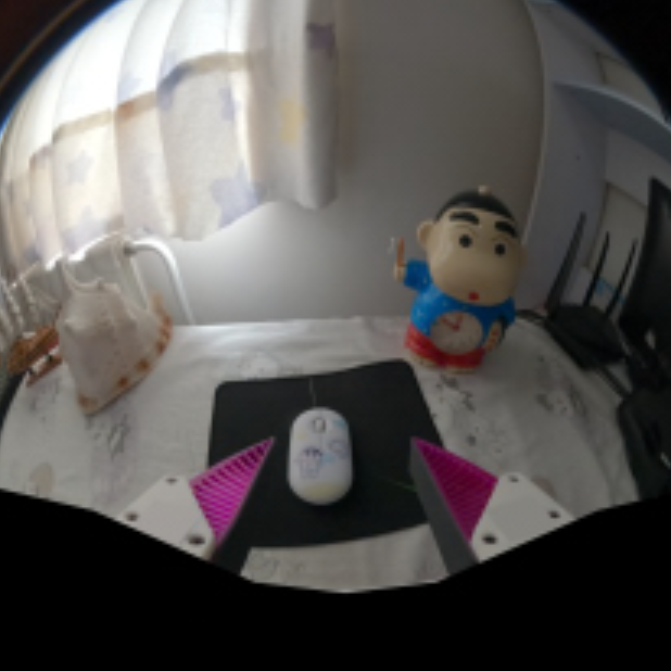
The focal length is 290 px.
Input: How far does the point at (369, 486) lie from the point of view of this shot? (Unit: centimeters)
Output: 24.6 cm.
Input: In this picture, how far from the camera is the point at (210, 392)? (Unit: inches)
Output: 12.9 in.
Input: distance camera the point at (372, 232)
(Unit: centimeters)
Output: 57.0 cm.
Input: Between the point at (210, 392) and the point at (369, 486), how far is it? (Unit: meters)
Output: 0.218 m.
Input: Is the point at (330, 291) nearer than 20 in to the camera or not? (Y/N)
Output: N.
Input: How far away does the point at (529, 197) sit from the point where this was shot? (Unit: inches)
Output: 19.2 in.
